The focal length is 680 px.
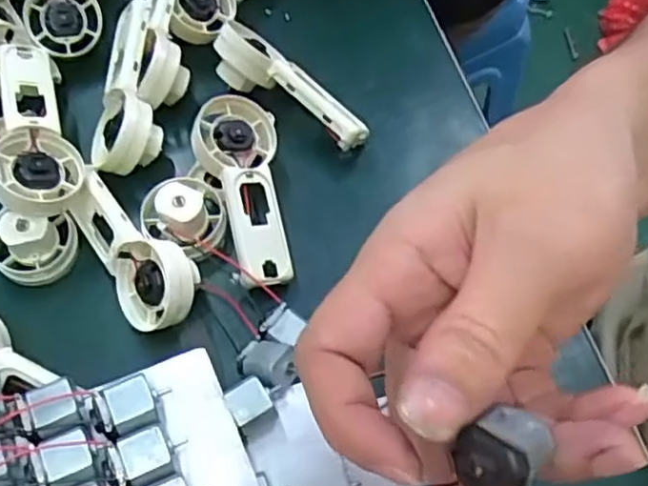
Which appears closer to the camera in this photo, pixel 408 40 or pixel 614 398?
pixel 614 398

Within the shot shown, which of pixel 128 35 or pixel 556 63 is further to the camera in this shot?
pixel 556 63

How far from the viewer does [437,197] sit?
19.6cm

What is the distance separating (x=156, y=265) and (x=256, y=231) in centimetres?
4.8

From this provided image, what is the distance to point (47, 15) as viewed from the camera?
36.0 cm

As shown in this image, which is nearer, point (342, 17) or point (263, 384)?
point (263, 384)

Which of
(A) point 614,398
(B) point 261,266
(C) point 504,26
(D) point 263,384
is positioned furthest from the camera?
(C) point 504,26

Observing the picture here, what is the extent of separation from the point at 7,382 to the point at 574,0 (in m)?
1.367

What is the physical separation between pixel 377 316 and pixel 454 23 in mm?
544

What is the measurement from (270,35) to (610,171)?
241 millimetres

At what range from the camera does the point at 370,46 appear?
1.294 ft

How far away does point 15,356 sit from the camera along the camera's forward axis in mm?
274

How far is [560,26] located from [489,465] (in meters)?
1.298

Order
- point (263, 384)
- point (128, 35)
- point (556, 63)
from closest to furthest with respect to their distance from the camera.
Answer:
1. point (263, 384)
2. point (128, 35)
3. point (556, 63)

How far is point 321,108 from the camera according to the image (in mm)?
339

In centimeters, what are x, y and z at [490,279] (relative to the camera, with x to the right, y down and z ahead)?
(4.3, 1.0, 17.9)

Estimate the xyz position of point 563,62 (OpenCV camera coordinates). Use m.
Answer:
(0.446, -0.337, 1.308)

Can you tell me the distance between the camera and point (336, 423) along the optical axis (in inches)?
6.86

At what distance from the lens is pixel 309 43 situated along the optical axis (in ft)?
1.286

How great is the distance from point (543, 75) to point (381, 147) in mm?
1026

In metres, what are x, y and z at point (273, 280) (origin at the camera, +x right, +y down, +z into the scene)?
(-0.023, 0.017, 0.307)

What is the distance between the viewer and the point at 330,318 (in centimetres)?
18.7

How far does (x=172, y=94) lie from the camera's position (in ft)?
1.155
